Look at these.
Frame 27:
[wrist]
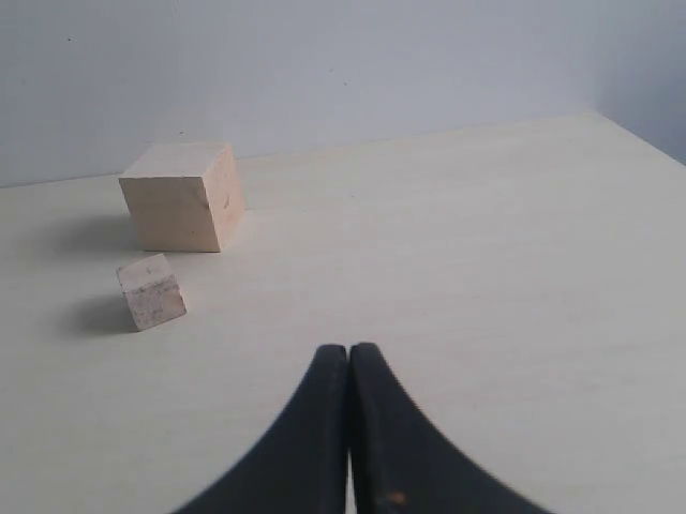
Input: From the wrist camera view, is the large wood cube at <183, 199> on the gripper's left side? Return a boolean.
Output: true
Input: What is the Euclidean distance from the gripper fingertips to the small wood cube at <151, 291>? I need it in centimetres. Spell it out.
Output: thirty-one centimetres
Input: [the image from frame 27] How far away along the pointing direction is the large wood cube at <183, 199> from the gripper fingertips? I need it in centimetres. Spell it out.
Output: thirty-four centimetres
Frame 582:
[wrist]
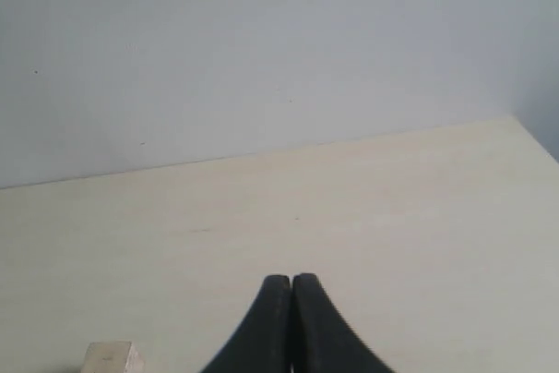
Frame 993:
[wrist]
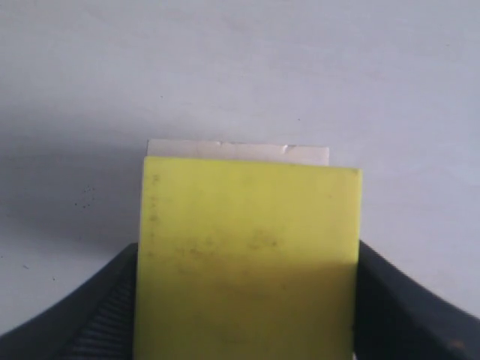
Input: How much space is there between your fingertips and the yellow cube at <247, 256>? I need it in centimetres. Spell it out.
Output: two centimetres
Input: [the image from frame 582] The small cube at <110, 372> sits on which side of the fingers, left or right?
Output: left
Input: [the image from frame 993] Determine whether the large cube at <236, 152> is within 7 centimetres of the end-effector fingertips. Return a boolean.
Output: true
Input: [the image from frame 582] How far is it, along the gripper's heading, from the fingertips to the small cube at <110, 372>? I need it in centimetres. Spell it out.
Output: twenty-one centimetres
